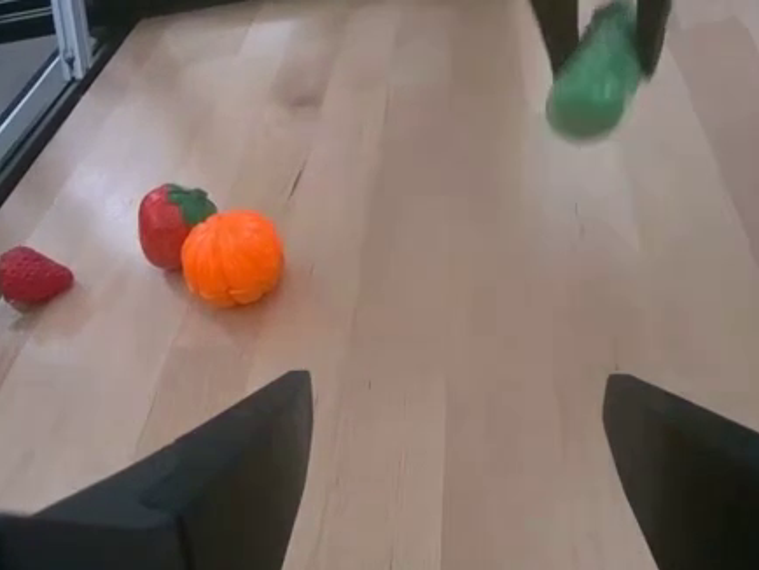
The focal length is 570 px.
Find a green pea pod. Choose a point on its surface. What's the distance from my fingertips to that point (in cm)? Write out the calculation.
Where the fingertips would meet: pixel (467, 409), depth ≈ 10.9 cm
Green pea pod: pixel (600, 76), depth ≈ 21.6 cm
Ahead = object depth − fingertip depth = 21.6 − 10.9 = 10.7 cm
Right of the fingertips ≈ 6.1 cm
Down from the fingertips ≈ -10.9 cm
Distance = √(ahead² + right² + down²) = √(10.7² + 6.1² + (-10.9)²) = 16.4 cm
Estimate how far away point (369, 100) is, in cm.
40.8
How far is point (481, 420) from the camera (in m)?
0.238
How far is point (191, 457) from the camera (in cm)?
6.7
